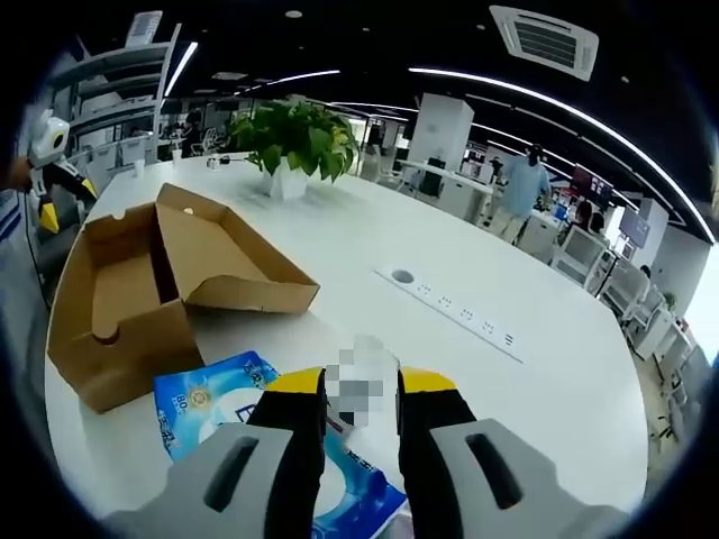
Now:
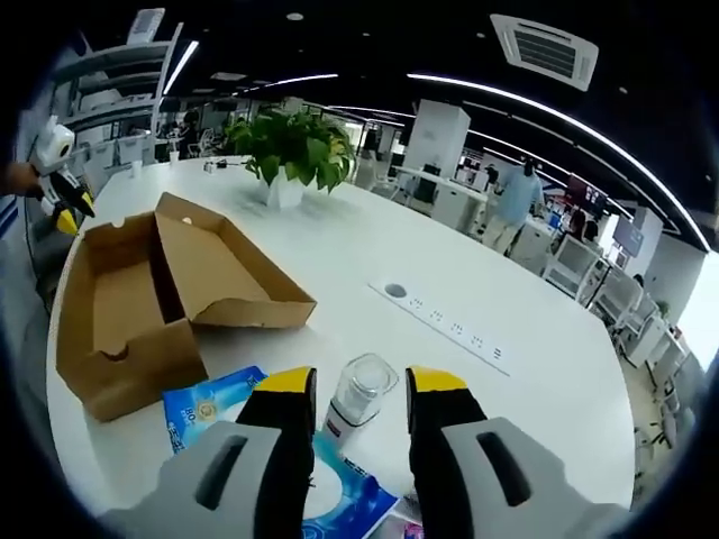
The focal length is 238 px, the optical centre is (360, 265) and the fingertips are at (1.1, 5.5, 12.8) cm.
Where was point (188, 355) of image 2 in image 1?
[182, 340]
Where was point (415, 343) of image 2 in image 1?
[422, 328]
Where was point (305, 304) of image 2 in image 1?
[306, 287]
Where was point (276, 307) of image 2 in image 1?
[275, 288]
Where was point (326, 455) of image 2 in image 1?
[329, 448]
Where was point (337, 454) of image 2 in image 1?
[341, 446]
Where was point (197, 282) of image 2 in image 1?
[194, 265]
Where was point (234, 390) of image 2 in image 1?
[230, 376]
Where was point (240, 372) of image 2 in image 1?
[237, 357]
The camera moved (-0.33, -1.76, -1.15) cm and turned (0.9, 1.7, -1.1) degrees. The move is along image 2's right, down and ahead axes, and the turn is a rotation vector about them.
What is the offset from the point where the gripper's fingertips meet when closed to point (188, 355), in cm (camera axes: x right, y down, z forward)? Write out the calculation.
In image 1: (182, 340)
Lens distortion: large, but it has little effect on this depth
Without the rotation = (182, 340) rotated by (-0.9, -1.7, 1.1) degrees = (168, 342)
Shift in x = 168 - 188 = -20 px
Pixels from centre = 168 - 360 = -192 px
Depth = (focal length * move right - pixels from centre * move ahead) / shift = (238 * (-0.33) - (-192) * (-1.15)) / (-20) = (-78.54 - 220.8) / (-20) = -299.34 / (-20) = 15.0 cm
Right of the camera: about -14.5 cm
Down from the camera: about 7.6 cm
Offset = (right, down, depth) - fingertips = (-14.5, 7.6, 15.0) - (1.1, 5.5, 12.8) = (-15.6, 2.1, 2.2) cm
Would the fingertips close on that exact spot? no
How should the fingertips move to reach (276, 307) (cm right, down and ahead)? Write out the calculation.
In image 1: (275, 288)
Lens distortion: too large to triangulate
Depth: about 22.2 cm
Right of the camera: about -8.3 cm
Down from the camera: about 4.2 cm
Offset = (right, down, depth) - fingertips = (-8.3, 4.2, 22.2) - (1.1, 5.5, 12.8) = (-9.4, -1.3, 9.4) cm
Would the fingertips close on that exact spot? no
